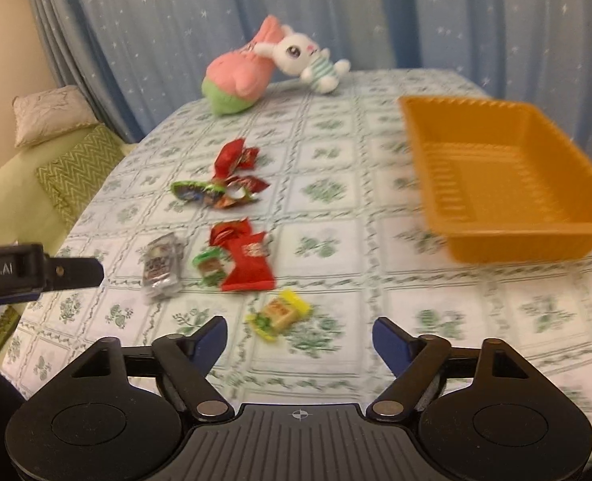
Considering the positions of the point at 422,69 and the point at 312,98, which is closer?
the point at 312,98

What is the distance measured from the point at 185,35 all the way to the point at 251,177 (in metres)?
0.868

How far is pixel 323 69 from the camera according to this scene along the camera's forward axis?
55.4cm

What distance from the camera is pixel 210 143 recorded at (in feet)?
1.677

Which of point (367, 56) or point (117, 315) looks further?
point (367, 56)

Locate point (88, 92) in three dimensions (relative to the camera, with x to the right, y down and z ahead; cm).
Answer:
(-103.7, -74.9, 109.9)

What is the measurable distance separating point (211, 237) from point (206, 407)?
261 mm

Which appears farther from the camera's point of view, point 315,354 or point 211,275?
point 211,275

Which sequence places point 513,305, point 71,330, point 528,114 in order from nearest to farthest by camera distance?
point 513,305 < point 71,330 < point 528,114

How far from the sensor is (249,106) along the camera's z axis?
2.019ft

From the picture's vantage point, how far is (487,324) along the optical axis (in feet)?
0.617

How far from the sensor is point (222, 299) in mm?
261

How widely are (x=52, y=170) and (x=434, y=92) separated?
136.3 cm

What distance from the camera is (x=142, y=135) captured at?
1.317m

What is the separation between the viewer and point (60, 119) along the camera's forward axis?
0.976 meters

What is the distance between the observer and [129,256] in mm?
336

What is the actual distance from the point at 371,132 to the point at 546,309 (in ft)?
1.115

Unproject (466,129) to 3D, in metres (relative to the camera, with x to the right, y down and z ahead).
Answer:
(0.236, -0.156, 0.349)

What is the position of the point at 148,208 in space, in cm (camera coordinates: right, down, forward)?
(-21.8, -4.8, 40.6)

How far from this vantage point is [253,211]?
13.53 inches

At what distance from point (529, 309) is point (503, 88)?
81.2 cm

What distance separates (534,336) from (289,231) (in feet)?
0.814

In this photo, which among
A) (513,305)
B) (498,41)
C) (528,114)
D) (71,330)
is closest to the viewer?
(513,305)
